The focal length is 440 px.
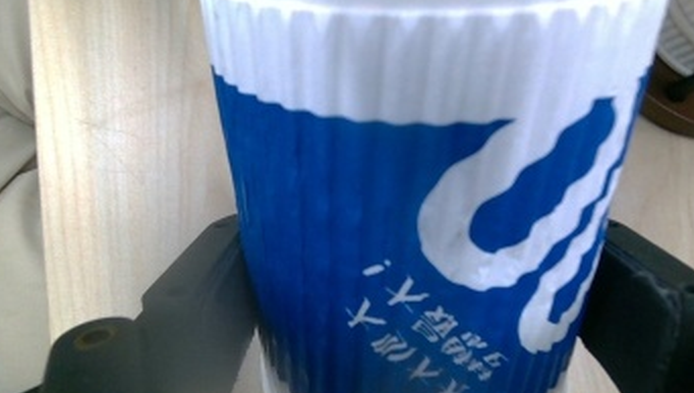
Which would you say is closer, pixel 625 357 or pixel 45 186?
pixel 625 357

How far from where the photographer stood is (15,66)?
278mm

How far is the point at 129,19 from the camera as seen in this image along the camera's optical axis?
0.192 meters

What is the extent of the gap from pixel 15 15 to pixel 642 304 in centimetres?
33.9

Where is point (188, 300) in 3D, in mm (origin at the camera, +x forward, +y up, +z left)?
(65, -15, 23)

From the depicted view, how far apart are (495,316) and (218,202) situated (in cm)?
14.3

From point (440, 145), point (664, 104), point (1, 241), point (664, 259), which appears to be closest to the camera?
point (440, 145)

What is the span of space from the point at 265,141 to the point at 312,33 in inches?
0.60

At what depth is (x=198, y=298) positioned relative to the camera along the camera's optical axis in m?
0.066

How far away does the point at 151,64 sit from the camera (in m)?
0.189

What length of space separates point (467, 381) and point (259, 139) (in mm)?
45

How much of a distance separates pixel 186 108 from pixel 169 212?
0.141 feet

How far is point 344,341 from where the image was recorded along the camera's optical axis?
6.2cm

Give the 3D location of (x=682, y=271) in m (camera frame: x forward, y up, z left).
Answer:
(0.066, -0.012, -0.053)

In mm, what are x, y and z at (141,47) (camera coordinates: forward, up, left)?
(190, 62, 85)

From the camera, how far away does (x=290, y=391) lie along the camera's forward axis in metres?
0.075

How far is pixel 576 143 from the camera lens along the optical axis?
51 millimetres

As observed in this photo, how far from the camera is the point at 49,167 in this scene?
0.185 metres

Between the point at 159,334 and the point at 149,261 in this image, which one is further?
the point at 149,261

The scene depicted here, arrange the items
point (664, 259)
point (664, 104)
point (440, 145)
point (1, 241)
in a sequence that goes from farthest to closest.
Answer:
point (1, 241) > point (664, 104) > point (664, 259) > point (440, 145)

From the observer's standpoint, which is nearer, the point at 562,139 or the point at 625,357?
the point at 562,139

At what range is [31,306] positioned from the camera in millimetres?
242

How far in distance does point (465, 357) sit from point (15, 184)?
30.0 cm
